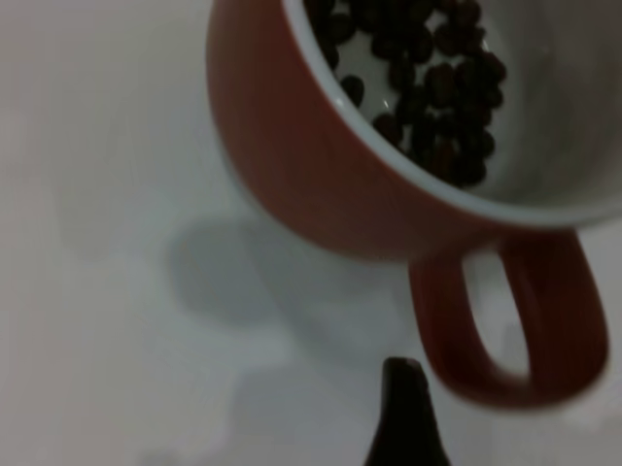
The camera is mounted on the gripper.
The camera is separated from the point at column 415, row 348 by 0.180 meters.
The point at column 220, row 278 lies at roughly 0.167 meters from the camera.
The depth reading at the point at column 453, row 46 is 0.179 meters.
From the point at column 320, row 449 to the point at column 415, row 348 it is 0.041 meters.
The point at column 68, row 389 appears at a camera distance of 0.158 meters.
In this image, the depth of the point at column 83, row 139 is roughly 0.159 meters.
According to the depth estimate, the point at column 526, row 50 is 0.180 meters from the camera.
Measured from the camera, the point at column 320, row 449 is 0.173 meters away.
